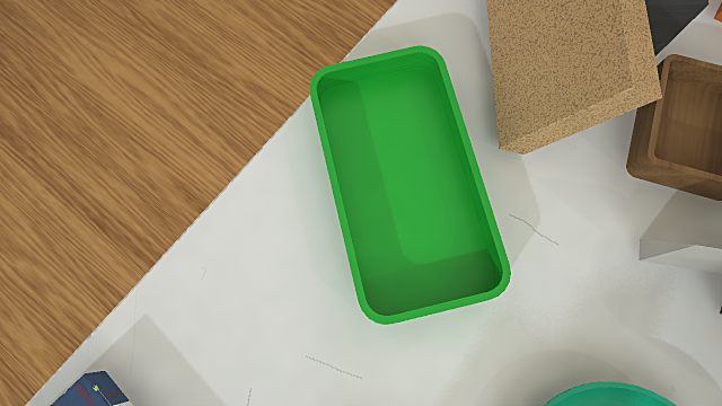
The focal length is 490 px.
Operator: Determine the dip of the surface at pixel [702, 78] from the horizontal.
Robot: 90 deg.
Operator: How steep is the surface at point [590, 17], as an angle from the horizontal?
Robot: 60 deg.
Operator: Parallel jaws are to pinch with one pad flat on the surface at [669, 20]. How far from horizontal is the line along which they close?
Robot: 0 deg.
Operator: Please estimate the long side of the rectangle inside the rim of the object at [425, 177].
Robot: 148 mm.
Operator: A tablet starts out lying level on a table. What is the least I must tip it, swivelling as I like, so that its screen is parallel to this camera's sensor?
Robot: 15 deg.
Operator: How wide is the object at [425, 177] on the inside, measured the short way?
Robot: 75 mm.
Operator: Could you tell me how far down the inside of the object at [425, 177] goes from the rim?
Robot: 20 mm.
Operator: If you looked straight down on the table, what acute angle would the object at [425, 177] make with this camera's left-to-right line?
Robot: 77 deg.
